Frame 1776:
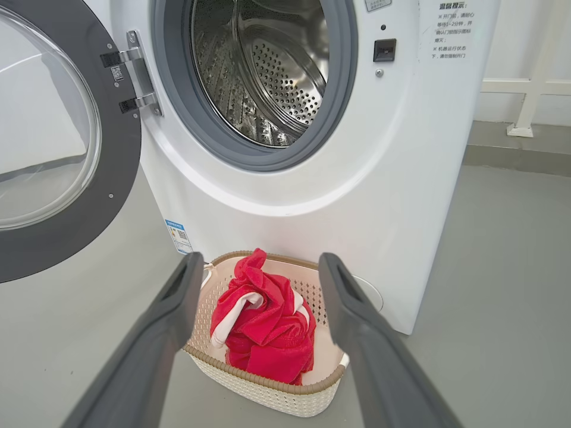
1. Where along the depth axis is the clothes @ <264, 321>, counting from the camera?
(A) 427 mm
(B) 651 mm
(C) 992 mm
A
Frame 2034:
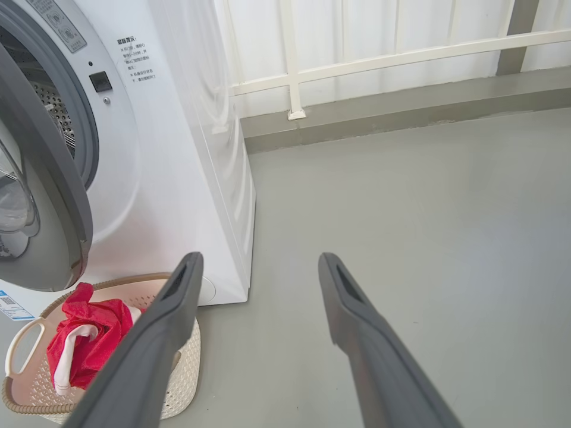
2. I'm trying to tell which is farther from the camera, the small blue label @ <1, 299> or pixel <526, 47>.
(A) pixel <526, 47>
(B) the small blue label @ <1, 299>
A
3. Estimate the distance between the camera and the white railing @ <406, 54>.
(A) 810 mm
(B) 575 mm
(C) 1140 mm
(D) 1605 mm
C
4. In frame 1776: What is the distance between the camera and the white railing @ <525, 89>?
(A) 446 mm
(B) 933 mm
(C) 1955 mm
B
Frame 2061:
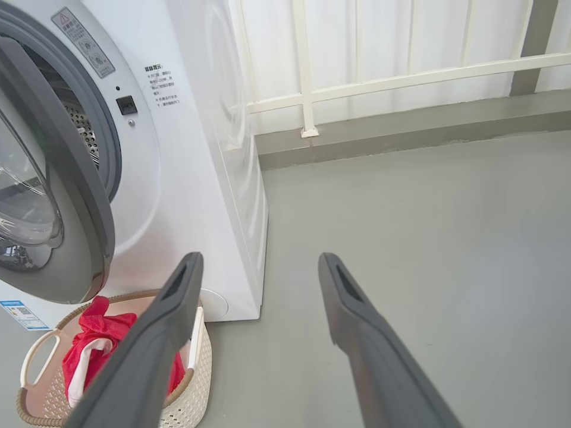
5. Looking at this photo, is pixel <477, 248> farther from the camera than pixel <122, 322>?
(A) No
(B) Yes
B
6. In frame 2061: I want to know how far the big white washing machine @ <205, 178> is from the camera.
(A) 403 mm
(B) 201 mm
A
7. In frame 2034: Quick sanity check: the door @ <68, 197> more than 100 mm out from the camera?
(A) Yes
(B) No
A
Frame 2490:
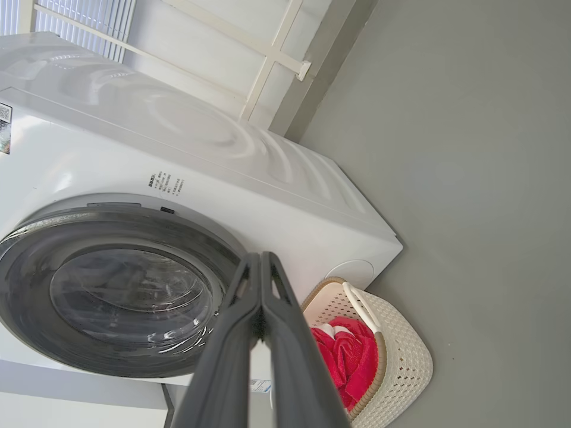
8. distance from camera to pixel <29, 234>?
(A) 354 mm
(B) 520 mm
A
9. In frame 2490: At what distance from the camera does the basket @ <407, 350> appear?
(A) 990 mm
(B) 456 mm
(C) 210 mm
B
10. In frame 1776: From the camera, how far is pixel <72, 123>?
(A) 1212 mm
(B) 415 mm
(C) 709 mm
B
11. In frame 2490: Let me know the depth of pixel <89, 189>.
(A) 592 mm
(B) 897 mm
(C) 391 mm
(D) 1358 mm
C
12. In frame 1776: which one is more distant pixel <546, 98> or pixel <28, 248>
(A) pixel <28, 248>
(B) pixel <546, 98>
B
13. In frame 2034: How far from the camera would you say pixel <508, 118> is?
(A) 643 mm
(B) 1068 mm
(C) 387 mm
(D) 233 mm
B
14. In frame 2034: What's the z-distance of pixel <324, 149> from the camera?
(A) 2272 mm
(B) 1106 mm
B
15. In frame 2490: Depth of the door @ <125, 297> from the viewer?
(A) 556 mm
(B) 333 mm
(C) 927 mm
A
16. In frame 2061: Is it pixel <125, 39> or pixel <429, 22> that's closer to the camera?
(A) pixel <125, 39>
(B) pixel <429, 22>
A
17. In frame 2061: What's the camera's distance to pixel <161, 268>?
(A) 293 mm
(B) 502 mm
B
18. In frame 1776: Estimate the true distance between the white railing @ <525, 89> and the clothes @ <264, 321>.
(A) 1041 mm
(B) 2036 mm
A
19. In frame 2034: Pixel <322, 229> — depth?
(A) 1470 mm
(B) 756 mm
B
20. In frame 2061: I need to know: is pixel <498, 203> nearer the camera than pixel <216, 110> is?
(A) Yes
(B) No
B
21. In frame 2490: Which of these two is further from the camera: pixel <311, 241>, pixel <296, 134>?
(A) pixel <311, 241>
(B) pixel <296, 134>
B
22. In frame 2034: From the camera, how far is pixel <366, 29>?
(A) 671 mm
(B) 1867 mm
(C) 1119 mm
C
